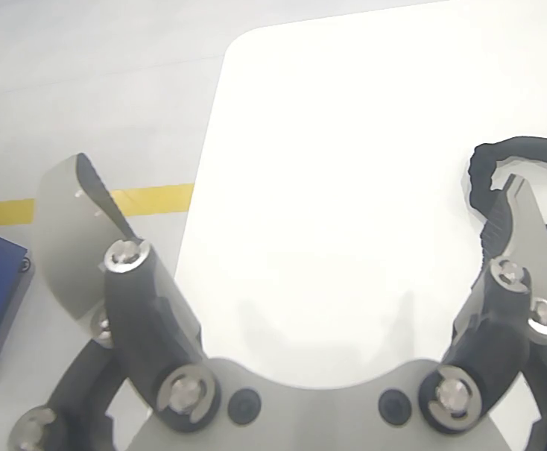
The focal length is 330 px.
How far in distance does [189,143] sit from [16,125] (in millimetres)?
900

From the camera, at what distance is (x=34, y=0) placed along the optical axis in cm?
205.8

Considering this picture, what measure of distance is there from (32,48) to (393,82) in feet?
7.30

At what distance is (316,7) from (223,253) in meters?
1.43

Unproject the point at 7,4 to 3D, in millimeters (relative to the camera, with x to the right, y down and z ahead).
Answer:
(-1684, -1431, 2127)

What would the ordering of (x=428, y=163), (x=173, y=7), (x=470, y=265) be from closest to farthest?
(x=470, y=265)
(x=428, y=163)
(x=173, y=7)

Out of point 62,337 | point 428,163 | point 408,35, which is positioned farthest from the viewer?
point 62,337

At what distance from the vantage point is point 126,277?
0.09 metres

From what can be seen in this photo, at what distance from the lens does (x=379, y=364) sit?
27.3 centimetres

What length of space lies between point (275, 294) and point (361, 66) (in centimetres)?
29.0

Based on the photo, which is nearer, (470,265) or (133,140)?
(470,265)

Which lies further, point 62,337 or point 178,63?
point 178,63

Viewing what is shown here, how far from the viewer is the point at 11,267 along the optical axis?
121.1cm

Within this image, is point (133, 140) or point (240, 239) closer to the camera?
point (240, 239)

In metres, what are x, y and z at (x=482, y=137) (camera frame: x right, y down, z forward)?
(0.218, -0.091, 0.308)

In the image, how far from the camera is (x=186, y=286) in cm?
34.8

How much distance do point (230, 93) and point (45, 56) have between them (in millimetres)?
1919

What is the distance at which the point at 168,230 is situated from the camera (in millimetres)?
1218

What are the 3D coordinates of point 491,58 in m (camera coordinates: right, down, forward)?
(0.265, -0.202, 0.339)

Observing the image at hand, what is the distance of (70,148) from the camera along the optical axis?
1.46 meters

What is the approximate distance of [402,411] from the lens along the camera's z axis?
0.07 meters

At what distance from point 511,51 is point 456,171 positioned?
0.19m

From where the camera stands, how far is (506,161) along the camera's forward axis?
290mm
